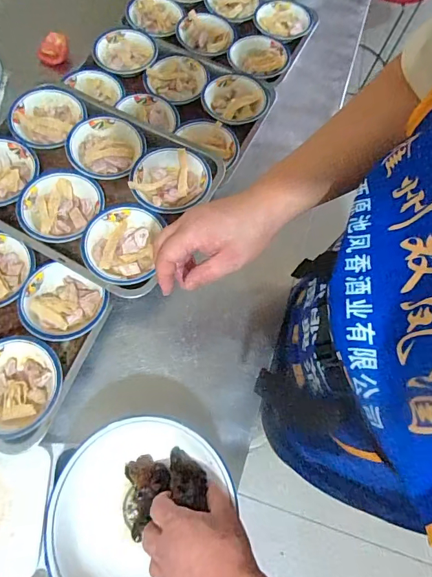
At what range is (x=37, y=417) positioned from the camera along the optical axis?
51.8 centimetres

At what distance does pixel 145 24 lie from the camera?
79.9 cm

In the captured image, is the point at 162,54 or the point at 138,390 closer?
the point at 138,390

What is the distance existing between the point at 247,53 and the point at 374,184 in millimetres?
620

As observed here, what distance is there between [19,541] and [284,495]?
0.93 m

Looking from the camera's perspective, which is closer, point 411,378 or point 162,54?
point 411,378

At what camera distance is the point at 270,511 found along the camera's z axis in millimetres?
1207

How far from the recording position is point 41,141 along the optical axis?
2.092 ft

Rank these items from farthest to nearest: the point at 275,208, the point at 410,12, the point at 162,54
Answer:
the point at 410,12 > the point at 162,54 > the point at 275,208

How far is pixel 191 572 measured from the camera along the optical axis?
379 mm

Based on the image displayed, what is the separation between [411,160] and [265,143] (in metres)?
0.52

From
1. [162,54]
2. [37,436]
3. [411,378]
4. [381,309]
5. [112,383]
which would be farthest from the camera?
[162,54]

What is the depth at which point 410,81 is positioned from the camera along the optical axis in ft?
1.13

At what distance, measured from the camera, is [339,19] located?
91.2cm

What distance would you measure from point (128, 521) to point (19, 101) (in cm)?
65.5

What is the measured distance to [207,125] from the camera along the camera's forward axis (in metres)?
0.70

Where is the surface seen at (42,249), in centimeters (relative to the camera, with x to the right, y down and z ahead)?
(-24.9, -5.6, 55.2)

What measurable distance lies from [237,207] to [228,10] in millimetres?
698

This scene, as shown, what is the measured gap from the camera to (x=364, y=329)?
0.936 feet

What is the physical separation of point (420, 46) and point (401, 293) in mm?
215

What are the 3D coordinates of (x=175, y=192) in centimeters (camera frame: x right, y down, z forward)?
(-6.7, -15.7, 63.6)

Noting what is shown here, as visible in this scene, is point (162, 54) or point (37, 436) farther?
point (162, 54)

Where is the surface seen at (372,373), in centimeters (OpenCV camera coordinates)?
(10.0, 5.4, 27.1)
